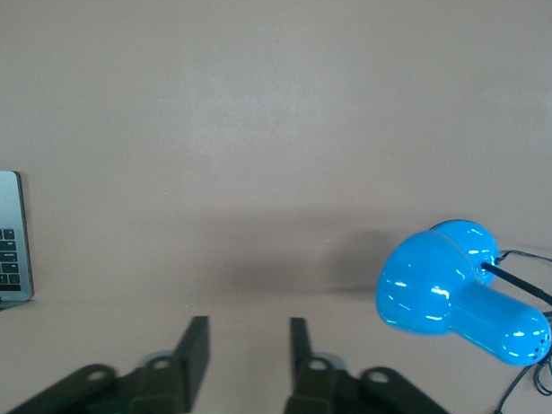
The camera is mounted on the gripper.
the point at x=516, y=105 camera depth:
53.5 centimetres
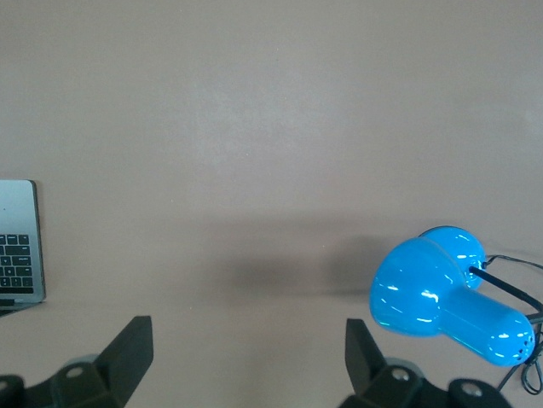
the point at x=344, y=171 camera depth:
54.9 centimetres
